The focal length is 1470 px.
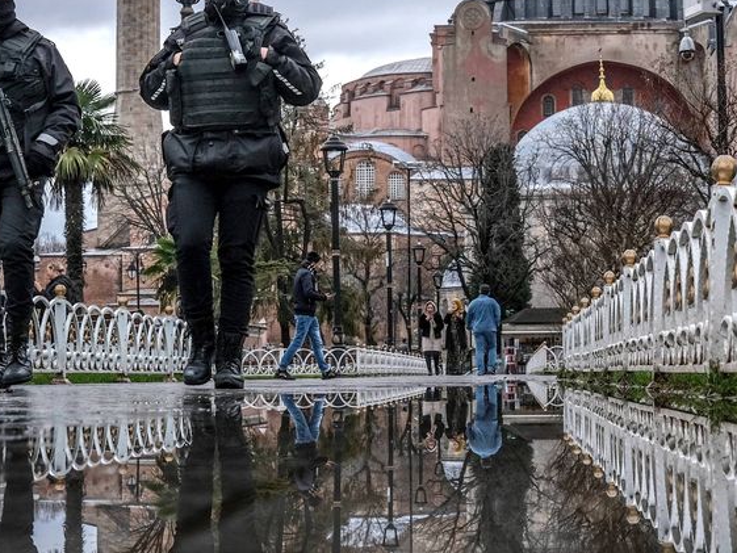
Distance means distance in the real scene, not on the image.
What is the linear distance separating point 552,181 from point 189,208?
1944 inches

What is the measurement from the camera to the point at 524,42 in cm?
7155

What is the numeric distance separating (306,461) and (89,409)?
311 cm

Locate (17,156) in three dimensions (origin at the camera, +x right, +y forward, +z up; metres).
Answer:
(-1.94, 8.44, 0.67)

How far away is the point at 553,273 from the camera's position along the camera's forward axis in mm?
60767

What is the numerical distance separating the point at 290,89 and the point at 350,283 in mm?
47942

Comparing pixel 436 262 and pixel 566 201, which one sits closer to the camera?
pixel 566 201

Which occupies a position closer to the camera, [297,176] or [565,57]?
[297,176]

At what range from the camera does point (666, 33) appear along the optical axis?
69.8m

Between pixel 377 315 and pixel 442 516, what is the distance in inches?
2601

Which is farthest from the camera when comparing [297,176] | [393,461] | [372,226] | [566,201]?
[372,226]

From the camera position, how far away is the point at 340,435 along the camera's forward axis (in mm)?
5045

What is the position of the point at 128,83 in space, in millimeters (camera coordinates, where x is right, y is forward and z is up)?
(-10610, 66796, 8580)

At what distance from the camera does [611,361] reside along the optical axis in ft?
44.0

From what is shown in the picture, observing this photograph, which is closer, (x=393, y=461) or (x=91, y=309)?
(x=393, y=461)

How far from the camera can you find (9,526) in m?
2.17

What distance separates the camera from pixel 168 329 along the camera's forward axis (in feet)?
78.9

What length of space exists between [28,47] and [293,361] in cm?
1842

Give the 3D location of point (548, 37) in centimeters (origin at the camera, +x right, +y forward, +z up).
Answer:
(879, 7145, 1168)

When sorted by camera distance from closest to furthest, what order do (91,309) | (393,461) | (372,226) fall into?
(393,461) → (91,309) → (372,226)

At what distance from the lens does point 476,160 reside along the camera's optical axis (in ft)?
185

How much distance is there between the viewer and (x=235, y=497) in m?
2.63

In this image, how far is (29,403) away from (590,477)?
4.23m
